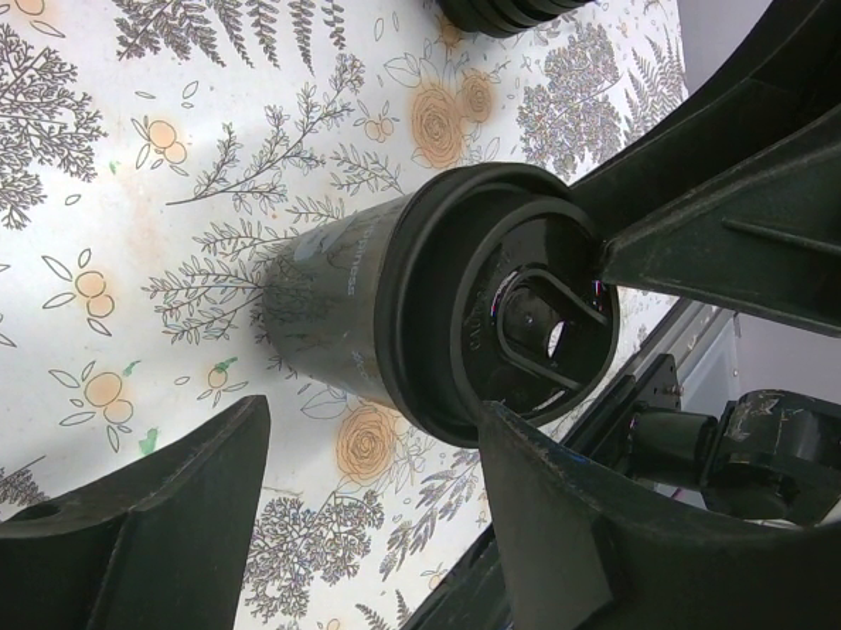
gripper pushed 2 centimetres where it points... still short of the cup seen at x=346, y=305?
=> yep
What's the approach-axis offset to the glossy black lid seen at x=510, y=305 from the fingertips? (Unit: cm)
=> about 3 centimetres
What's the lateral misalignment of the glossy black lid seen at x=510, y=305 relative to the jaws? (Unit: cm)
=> right 4 centimetres
